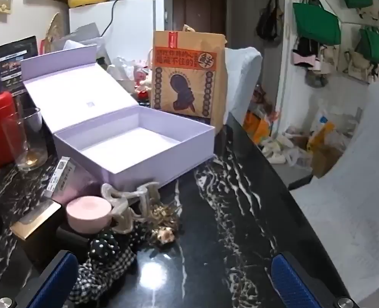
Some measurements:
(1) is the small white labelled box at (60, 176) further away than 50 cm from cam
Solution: No
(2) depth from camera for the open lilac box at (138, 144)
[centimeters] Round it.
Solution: 48
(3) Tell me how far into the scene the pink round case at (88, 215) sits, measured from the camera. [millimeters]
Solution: 215
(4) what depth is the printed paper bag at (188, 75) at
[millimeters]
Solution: 478
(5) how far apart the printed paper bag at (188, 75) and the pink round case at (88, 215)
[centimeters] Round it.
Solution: 36
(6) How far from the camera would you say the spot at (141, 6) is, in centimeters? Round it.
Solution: 103
